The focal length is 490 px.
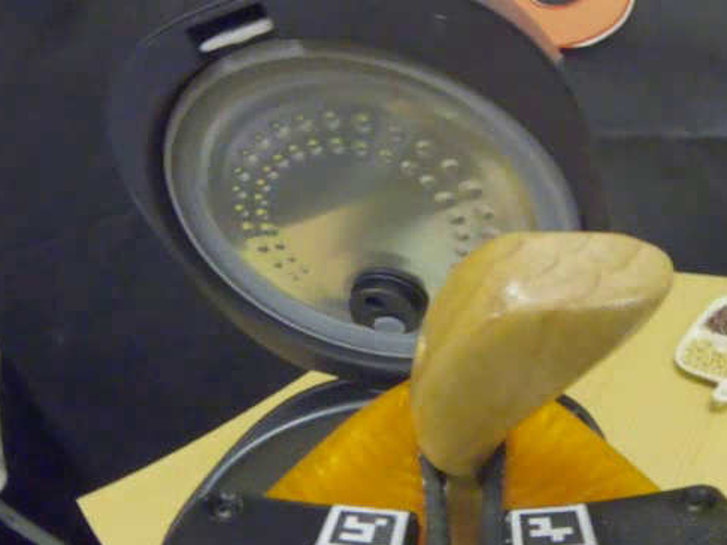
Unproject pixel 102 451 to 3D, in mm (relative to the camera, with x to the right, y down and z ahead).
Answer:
(-677, 540, 1011)

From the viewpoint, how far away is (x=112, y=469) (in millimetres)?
1030

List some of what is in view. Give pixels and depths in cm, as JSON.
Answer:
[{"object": "spoon", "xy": [521, 344], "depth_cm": 7.5}]

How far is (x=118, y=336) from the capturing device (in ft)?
3.443

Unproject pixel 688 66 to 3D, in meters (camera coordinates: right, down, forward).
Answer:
(0.438, -0.306, 0.481)

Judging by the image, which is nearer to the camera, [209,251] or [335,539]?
[335,539]

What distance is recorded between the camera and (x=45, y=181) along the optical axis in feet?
2.892

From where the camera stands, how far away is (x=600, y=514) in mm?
67

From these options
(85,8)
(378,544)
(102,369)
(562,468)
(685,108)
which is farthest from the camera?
(102,369)

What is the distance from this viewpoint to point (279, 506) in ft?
0.262

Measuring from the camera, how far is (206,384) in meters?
1.178

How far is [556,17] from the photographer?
0.577 metres

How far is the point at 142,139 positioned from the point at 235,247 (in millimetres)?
79

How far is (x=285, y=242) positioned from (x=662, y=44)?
61.1cm

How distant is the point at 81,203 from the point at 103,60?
1.176 ft

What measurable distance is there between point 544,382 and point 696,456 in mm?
380

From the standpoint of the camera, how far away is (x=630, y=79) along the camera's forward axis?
0.549 meters

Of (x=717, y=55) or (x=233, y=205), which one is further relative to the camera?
(x=717, y=55)
